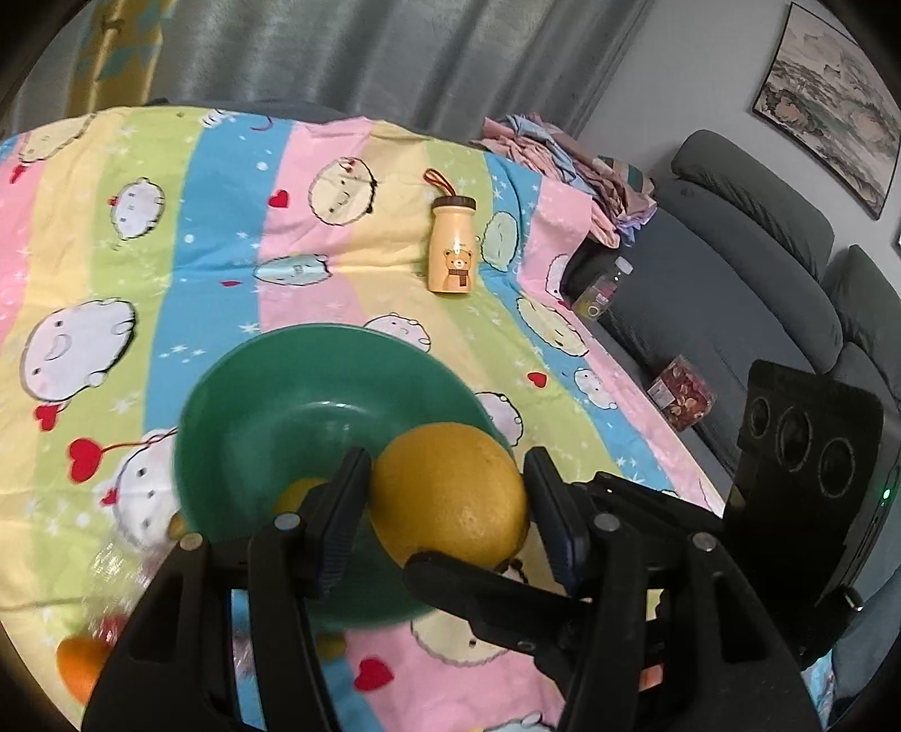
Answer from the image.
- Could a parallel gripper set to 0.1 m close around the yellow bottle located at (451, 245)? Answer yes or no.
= yes
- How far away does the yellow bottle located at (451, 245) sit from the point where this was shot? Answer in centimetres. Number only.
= 45.2
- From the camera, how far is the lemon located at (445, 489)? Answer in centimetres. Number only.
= 9.3
